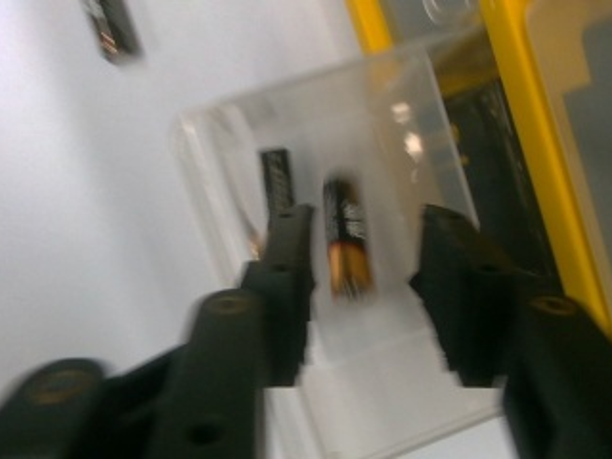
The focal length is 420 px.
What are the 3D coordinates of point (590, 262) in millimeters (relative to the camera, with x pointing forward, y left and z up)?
(111, -80, -9)

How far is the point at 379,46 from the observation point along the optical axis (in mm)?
196

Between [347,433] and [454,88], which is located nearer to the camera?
[454,88]

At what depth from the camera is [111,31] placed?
19.9 centimetres

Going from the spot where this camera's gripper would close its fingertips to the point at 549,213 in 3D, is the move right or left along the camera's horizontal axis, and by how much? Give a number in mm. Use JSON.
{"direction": "right", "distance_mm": 55}

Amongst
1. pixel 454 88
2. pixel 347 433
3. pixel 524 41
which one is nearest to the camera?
pixel 524 41

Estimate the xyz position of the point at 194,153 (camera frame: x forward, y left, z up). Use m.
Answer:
(0.218, 0.057, 0.039)

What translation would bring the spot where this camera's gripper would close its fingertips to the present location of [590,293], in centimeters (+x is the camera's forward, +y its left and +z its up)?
(0.1, -6.5, -1.2)

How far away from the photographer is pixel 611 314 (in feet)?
0.36

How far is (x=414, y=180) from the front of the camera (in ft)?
0.70

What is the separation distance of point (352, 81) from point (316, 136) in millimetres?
36

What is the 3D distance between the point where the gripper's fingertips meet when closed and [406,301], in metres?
0.13

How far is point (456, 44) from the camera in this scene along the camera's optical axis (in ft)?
0.42

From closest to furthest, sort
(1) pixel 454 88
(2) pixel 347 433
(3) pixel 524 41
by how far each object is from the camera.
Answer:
(3) pixel 524 41 < (1) pixel 454 88 < (2) pixel 347 433

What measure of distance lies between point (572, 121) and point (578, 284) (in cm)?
4.7

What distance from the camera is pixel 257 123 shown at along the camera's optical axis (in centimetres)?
22.0

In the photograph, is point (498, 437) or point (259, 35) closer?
point (259, 35)

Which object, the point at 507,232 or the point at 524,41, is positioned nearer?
the point at 524,41

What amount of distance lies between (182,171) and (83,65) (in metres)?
0.07

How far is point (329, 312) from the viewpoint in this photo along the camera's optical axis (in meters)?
0.23

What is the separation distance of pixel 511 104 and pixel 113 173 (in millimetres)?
184

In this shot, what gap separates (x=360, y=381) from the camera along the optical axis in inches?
9.16

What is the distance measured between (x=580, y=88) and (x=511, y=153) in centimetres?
9.6

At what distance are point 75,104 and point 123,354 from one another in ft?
0.42

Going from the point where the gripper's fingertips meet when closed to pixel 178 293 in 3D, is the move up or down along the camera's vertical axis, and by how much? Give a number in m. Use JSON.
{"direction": "down", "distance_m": 0.027}

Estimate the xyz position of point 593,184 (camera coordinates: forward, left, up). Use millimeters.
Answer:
(109, -80, 12)

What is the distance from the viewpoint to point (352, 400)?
0.764 ft
